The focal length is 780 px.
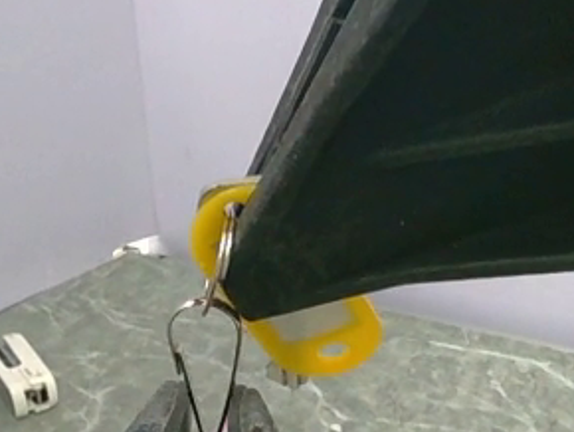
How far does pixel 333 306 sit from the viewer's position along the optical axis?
0.459 feet

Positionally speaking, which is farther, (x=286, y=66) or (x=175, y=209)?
(x=175, y=209)

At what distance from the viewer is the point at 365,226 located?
0.118 m

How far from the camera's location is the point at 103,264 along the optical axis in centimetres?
87.4

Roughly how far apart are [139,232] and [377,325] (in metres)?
0.827

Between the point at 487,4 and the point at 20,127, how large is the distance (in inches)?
29.23

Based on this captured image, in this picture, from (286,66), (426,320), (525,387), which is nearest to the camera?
(525,387)

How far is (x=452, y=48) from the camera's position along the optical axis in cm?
9.9

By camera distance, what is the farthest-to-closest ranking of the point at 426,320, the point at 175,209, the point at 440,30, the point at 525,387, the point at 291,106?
the point at 175,209 → the point at 426,320 → the point at 525,387 → the point at 291,106 → the point at 440,30

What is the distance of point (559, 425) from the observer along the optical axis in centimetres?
55.5

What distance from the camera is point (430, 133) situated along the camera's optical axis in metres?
0.108

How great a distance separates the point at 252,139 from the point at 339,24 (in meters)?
0.737

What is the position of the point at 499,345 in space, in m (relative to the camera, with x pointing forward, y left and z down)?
(0.670, -0.183, 0.112)

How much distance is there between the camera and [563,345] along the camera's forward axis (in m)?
0.723

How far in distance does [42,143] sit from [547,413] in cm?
54.8

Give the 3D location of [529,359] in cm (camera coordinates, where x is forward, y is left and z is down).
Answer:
(64.6, -20.2, 12.0)

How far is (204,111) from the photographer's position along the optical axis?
867 millimetres

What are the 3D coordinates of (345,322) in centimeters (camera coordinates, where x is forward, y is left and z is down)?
(14.2, -1.1, 2.0)

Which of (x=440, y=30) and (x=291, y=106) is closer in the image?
(x=440, y=30)

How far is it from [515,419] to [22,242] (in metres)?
0.517

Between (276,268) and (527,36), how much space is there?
0.049m

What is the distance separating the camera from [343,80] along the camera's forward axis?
9.9 cm

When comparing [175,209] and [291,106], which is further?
[175,209]
